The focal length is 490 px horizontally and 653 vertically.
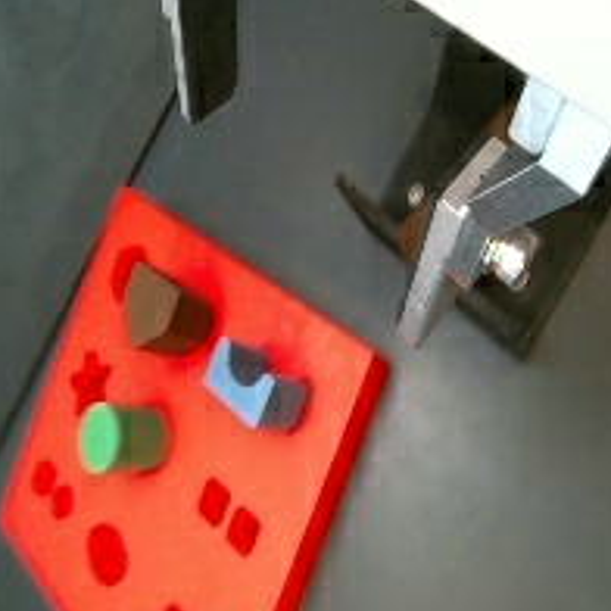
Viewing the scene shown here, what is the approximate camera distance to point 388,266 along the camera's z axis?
13.59 inches

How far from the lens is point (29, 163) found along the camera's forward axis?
0.408m

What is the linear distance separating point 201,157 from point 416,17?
0.192 meters

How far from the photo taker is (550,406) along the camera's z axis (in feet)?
0.977

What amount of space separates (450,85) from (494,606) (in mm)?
243

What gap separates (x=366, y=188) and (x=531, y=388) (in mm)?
147

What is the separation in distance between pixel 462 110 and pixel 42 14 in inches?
13.28

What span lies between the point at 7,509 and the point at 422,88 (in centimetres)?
40.5

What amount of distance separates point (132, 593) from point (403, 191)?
27.8cm

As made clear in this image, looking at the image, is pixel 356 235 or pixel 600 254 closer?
pixel 600 254

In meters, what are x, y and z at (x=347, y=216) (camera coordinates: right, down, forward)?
(0.030, -0.049, 0.361)

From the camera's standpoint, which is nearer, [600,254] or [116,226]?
[600,254]

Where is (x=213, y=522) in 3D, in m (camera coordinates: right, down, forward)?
(-0.060, 0.106, 0.317)

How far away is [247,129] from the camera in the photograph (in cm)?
40.4

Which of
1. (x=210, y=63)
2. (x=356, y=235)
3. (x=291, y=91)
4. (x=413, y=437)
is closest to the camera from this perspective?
(x=210, y=63)

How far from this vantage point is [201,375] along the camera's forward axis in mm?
331

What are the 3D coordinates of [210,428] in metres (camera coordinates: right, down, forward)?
(-0.063, 0.061, 0.323)

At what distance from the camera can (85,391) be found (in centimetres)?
36.9

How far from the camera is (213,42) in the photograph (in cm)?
12.6

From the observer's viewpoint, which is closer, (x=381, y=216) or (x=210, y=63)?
(x=210, y=63)

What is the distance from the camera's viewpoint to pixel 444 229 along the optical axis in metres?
0.104

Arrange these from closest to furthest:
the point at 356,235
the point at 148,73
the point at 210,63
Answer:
the point at 210,63 < the point at 356,235 < the point at 148,73

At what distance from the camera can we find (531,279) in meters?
0.304
